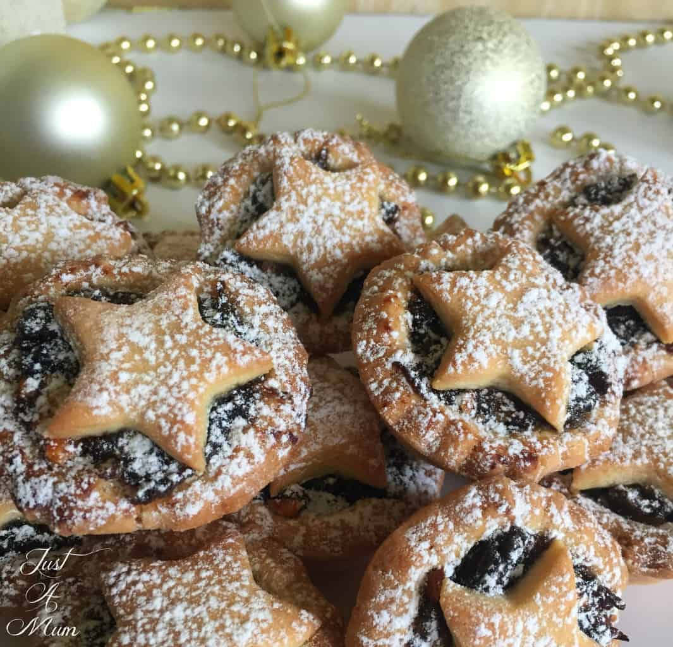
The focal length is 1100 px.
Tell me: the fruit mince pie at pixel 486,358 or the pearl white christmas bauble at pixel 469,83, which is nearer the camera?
The fruit mince pie

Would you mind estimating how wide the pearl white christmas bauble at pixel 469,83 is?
2.1 inches

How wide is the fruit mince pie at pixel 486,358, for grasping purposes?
2.9 inches

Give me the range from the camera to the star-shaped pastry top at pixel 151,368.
10.5 inches

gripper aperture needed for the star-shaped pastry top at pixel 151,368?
1.8 inches

